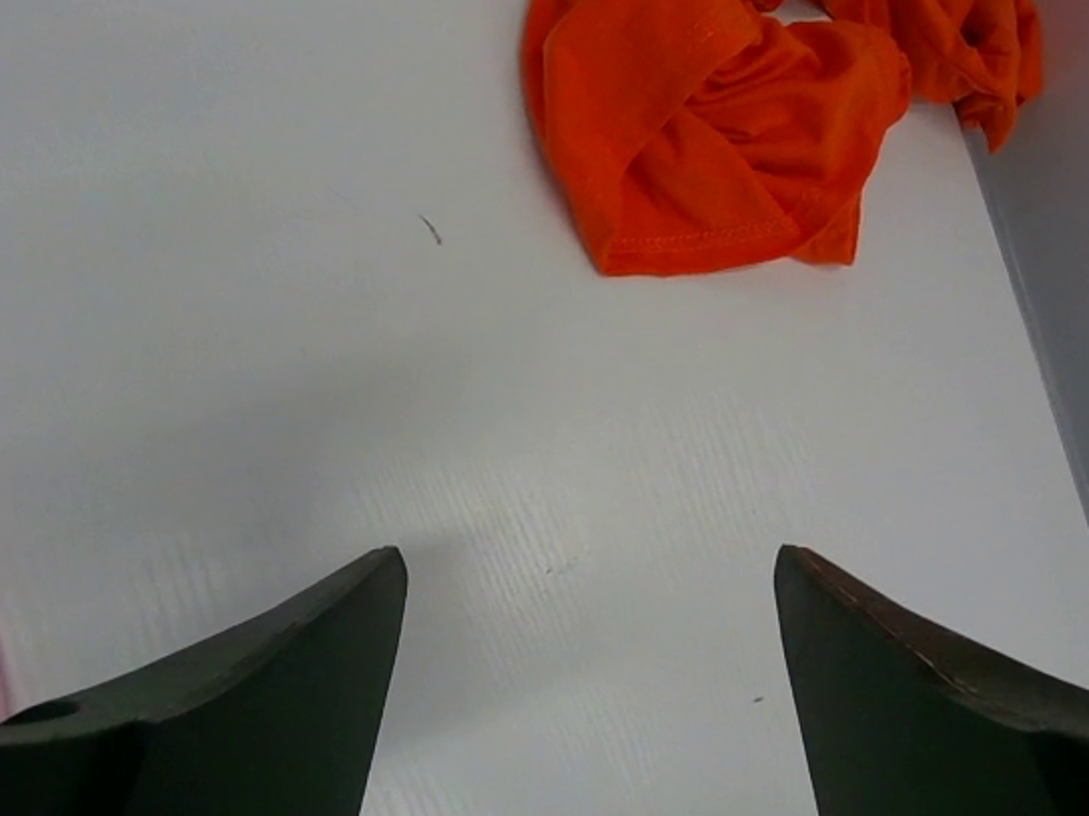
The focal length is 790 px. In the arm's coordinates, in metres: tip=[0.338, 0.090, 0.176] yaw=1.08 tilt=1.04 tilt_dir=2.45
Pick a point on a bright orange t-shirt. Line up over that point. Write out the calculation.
Bright orange t-shirt: at (722, 115)
Where the gripper would land: (456, 571)
Gap right in the image ≈ 0.099 m
Gap up in the image ≈ 0.187 m
Image right, in the arm's axes = (cos(yaw), sin(yaw)) = (cos(1.08), sin(1.08)) = (0.471, 0.882)
Image up, in the arm's axes = (-sin(yaw), cos(yaw)) = (-0.882, 0.471)
Move = gap right * image right + gap up * image up = 0.099 * (0.471, 0.882) + 0.187 * (-0.882, 0.471) = (-0.118, 0.175) m
New position = tip + move = (0.338, 0.090) + (-0.118, 0.175) = (0.220, 0.265) m
Length of the move = sqrt((-0.118)^2 + 0.175^2) = 0.211 m
Lined up to begin with (within 0.02 m)? 0.211 >= 0.02, so no
